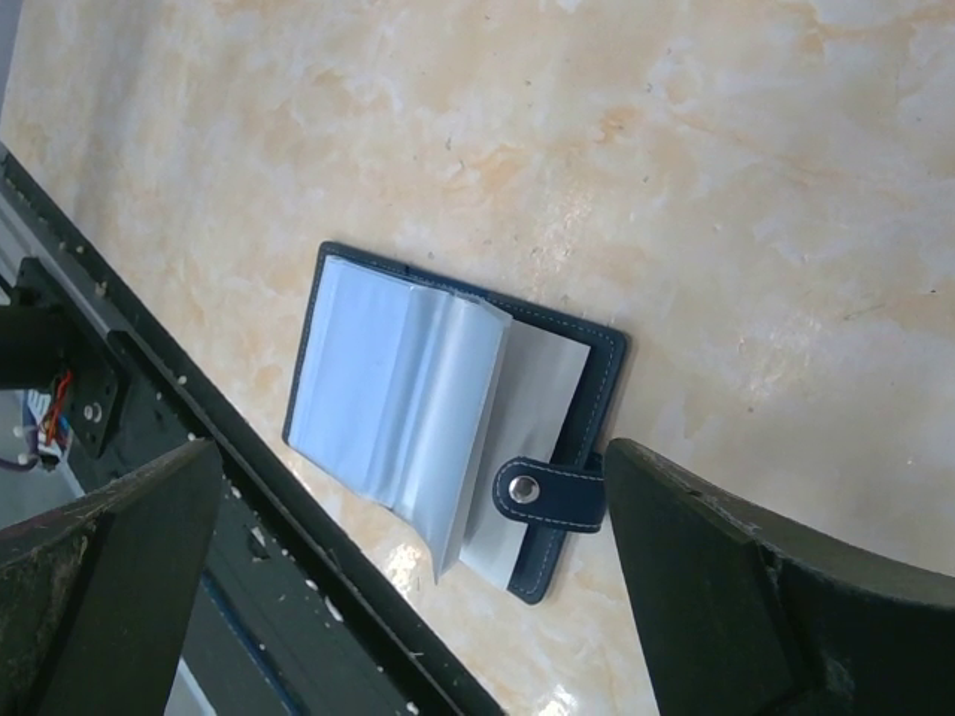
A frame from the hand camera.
Is the card holder at pixel column 548, row 492 to the gripper's left or to its right? Tell me briefly. Right for the card holder at pixel column 548, row 492.
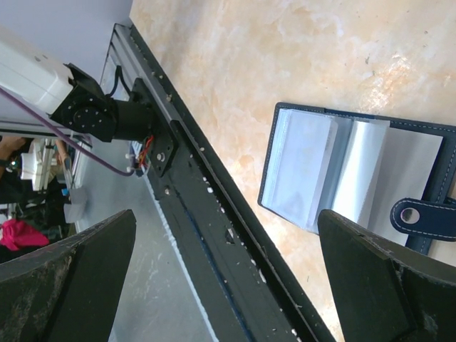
Is the card holder at pixel column 426, row 217 to the gripper's left or to its right? Tell me briefly. Right for the card holder at pixel column 426, row 217.
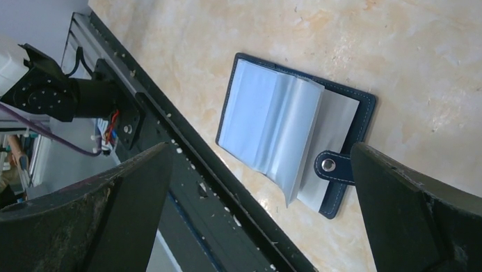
Is the card holder at pixel column 358, row 129 to the gripper's left or to its right? Tell me briefly. Right for the card holder at pixel column 358, row 129.
